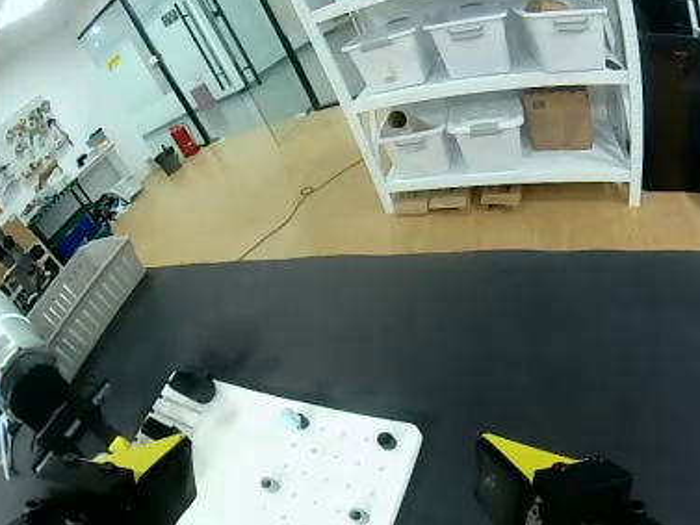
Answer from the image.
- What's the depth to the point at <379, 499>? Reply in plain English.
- The point at <379, 499> has a depth from the camera of 23.5 cm.
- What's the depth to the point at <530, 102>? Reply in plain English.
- The point at <530, 102> has a depth from the camera of 137.6 cm.
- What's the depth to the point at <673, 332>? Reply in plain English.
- The point at <673, 332> has a depth from the camera of 23.4 cm.
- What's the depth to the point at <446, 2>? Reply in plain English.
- The point at <446, 2> has a depth from the camera of 144.4 cm.
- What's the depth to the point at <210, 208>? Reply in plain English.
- The point at <210, 208> has a depth from the camera of 283.3 cm.
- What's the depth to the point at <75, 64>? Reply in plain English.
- The point at <75, 64> has a depth from the camera of 347.3 cm.
